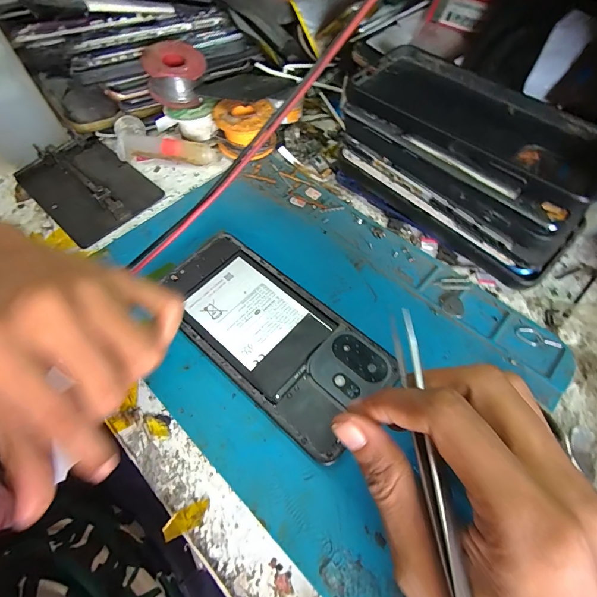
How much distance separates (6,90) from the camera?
0.865 ft

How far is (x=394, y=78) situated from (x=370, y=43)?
0.065 m

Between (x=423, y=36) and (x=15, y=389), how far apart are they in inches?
14.58

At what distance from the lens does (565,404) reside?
19.7cm

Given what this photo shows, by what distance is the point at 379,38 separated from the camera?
28.7 cm

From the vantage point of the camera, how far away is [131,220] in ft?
0.898

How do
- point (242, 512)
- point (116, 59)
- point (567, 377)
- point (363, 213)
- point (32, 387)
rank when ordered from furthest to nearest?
1. point (116, 59)
2. point (363, 213)
3. point (567, 377)
4. point (242, 512)
5. point (32, 387)

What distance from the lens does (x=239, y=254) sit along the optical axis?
0.244 meters

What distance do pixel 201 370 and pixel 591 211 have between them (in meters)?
0.288

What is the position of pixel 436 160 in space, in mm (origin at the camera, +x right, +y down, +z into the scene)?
(86, -86, 209)

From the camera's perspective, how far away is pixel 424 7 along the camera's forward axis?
29.4 centimetres

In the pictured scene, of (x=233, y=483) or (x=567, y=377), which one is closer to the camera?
(x=233, y=483)

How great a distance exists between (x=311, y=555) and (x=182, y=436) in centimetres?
9.0

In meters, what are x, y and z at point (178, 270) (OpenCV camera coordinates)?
(-0.084, -0.019, 0.237)

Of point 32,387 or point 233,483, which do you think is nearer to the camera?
point 32,387

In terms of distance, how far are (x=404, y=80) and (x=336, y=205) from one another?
10.1 cm

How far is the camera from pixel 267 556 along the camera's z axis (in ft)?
0.534

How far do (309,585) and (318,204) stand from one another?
9.62 inches

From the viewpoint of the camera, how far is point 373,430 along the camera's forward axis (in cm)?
12.6

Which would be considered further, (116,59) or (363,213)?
(116,59)

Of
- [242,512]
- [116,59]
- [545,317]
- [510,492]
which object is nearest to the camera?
[510,492]

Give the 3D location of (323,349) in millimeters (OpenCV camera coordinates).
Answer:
(15, 31, 205)

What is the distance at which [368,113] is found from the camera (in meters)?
0.225
